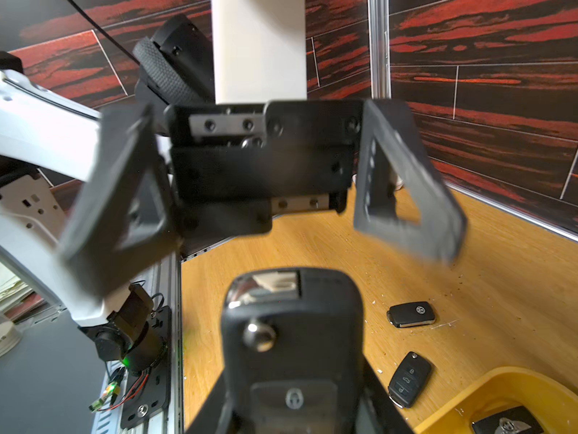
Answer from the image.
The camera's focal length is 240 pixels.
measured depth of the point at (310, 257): 0.560 m.
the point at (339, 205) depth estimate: 0.154 m.
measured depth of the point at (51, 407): 0.433 m.
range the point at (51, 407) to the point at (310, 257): 0.540 m.
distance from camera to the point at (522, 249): 0.443 m.
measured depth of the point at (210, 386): 0.395 m.
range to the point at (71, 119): 0.211 m.
